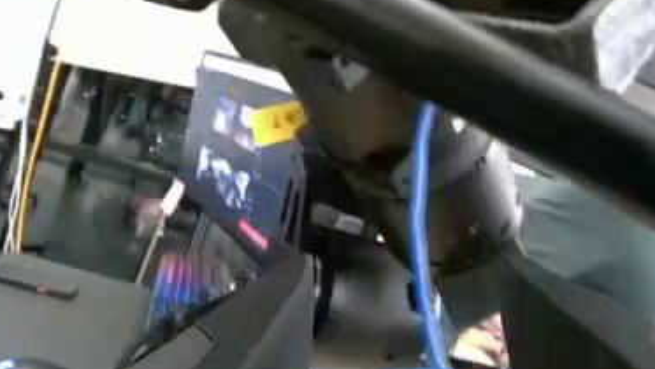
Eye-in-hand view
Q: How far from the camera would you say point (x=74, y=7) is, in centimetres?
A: 295.0 cm
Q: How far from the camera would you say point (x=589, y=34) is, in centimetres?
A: 9.4 cm
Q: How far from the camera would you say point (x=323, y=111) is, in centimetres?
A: 17.7 cm
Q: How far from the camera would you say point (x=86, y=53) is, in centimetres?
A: 300.3 cm
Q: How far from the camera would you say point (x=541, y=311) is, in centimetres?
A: 8.3 cm
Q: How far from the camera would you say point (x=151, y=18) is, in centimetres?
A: 303.2 cm
